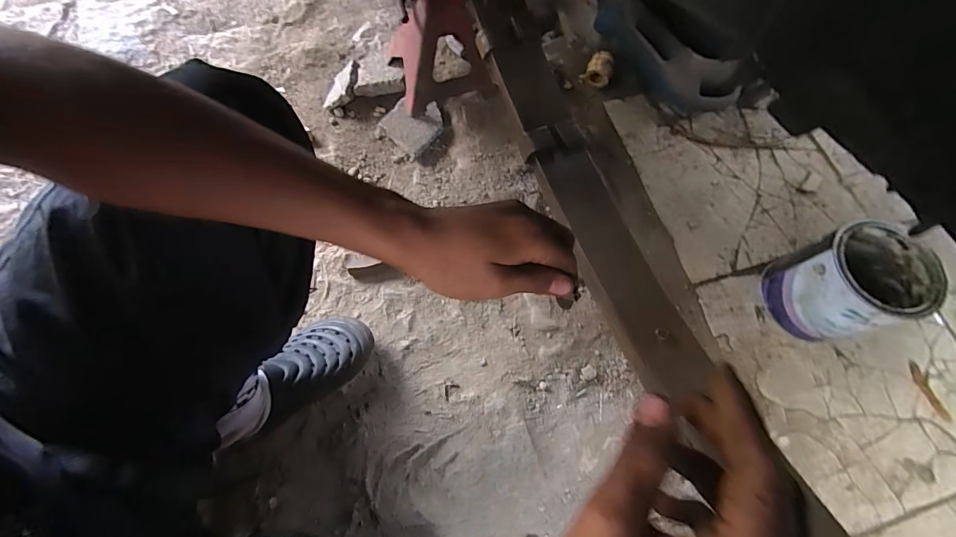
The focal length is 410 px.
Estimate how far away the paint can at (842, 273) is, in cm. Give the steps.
Opposite edges: (763, 301), (939, 257)
Actual size ~ 27.4 cm
Apparent size = sqrt((939 - 763)**2 + (301 - 257)**2) = 181 px
Depth = focal length * actual size / apparent size = 410 * 27.4 / 181 = 62.1 cm
